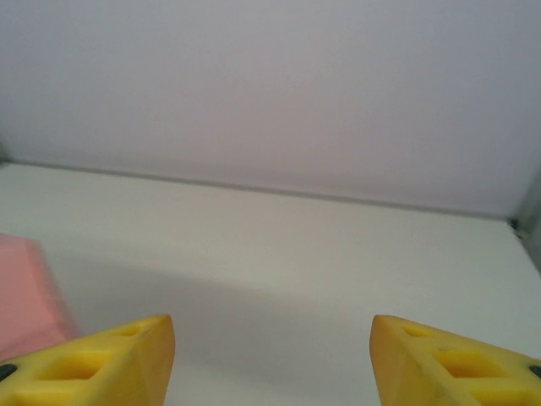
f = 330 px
**Checking: how far is the back wall at pixel x=270, y=85 from the point at x=257, y=37?
A: 4.5 cm B: 2.4 cm C: 8.4 cm D: 1.3 cm**
C

**Is the point at x=101, y=283 further back in the scene than the point at x=232, y=223?
A: Yes B: No**
B

**Is the point at x=526, y=388 or is the point at x=446, y=290 the farther one from the camera?
A: the point at x=526, y=388 B: the point at x=446, y=290**
B

**How far does the back wall at pixel x=270, y=85 lie from the point of view of this shot?
A: 41.5 cm B: 61.6 cm**
B

**please estimate depth for the point at x=262, y=296
A: 45.9 cm B: 128.3 cm C: 76.7 cm D: 214.3 cm**
A

